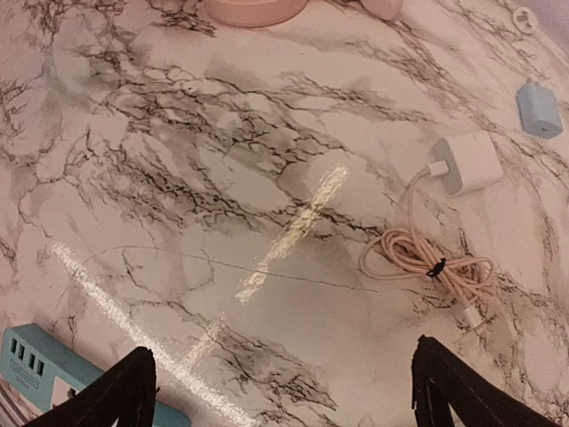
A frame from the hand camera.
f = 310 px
[request] The spot at pixel x=172, y=40 vs the spot at pixel x=332, y=392: is the first one nearer the camera?
A) Yes
B) No
[reply] B)
[request] What is the Euclidean distance between the spot at pixel x=332, y=392 and the spot at pixel x=186, y=343?
A) 0.047 metres
B) 0.104 metres
[reply] B)
[request] How far does the spot at pixel x=186, y=343 lie from the point of view of this shot?
A) 0.187 metres
B) 0.409 metres
[reply] A)
[request] Where along the depth axis is the spot at pixel x=184, y=400, counting from the camera?
A) 0.126 metres
B) 0.179 metres
[reply] B)
[request] What is the distance between the camera and the spot at pixel x=178, y=261?
A) 0.750 metres
B) 0.309 metres
C) 0.198 metres
D) 0.481 metres
[reply] C)
[request] The spot at pixel x=352, y=346: less than 0.077 metres from camera?
A) No
B) Yes
[reply] A)
[request] How far is the spot at pixel x=40, y=353 from where the picture was taken?
A) 0.155 metres
B) 0.258 metres
[reply] A)
